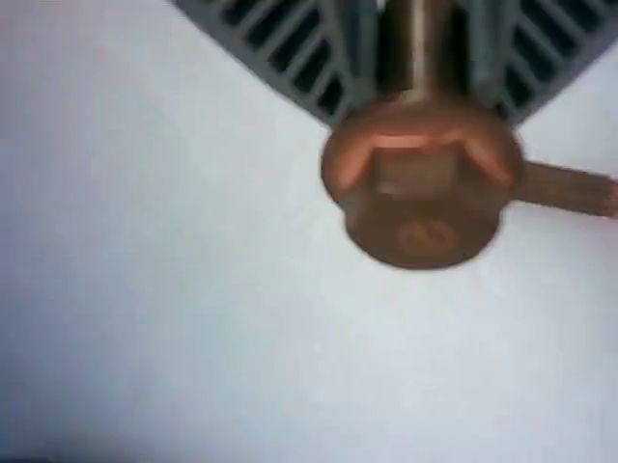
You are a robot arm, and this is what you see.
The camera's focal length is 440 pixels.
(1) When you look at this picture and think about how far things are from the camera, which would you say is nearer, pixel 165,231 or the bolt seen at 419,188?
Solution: The closer one is the bolt seen at 419,188.
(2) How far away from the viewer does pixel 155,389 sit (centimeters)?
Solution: It's 25.7 cm away.
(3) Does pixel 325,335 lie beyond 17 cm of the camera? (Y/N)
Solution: Y.
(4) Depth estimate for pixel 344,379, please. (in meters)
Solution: That's 0.246 m.
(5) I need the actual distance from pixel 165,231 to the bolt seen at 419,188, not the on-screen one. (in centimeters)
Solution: Best guess: 18.7 cm.
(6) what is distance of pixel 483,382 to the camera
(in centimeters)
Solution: About 24.0 cm.
